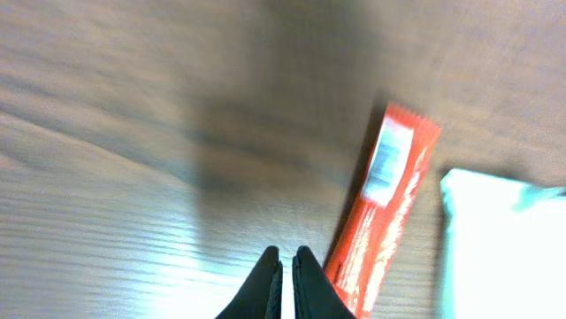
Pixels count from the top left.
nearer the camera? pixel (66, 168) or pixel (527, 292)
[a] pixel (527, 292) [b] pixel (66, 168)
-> [b]
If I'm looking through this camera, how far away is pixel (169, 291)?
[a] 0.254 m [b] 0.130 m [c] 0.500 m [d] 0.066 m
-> [b]
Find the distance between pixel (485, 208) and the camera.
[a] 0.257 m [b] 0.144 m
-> [b]
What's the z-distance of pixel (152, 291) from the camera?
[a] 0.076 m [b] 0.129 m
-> [b]
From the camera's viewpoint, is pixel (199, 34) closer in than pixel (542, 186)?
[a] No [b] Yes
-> [b]
